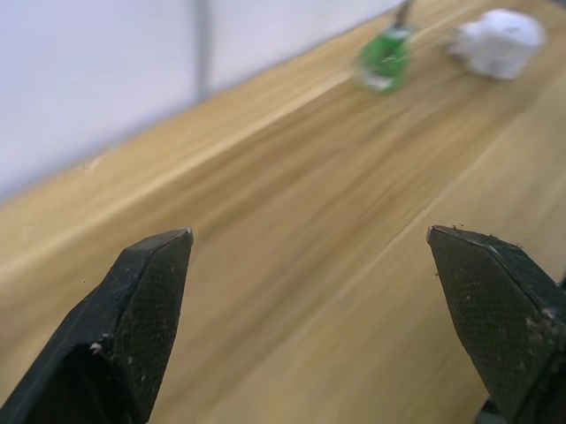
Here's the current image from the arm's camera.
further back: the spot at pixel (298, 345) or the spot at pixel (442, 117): spot at pixel (442, 117)
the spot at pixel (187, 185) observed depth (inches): 10.7
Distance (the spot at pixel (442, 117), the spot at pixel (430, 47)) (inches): 4.6
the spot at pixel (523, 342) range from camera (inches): 2.5
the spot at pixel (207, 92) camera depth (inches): 11.9
